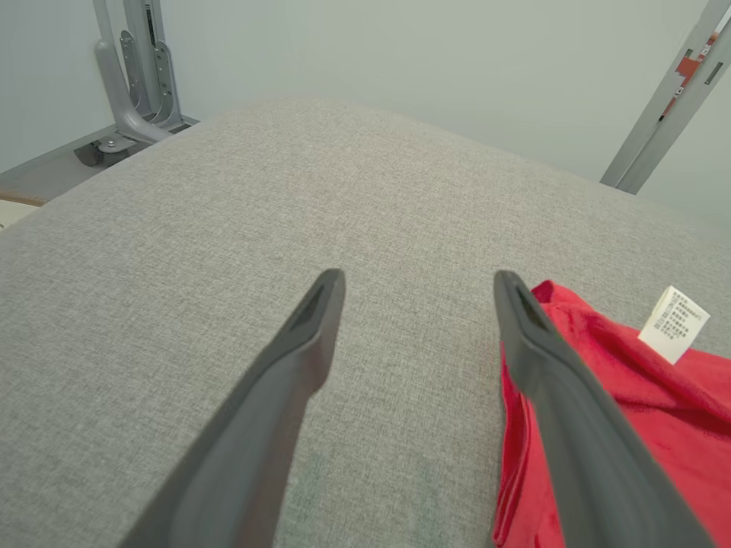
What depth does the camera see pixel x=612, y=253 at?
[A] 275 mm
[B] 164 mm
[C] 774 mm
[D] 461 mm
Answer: A
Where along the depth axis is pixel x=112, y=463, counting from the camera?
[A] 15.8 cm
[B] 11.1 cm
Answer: A
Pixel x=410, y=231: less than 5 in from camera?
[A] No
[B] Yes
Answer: A
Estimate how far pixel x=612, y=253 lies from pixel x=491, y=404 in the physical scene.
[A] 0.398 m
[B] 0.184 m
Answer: B
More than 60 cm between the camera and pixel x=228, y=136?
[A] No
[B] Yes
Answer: A
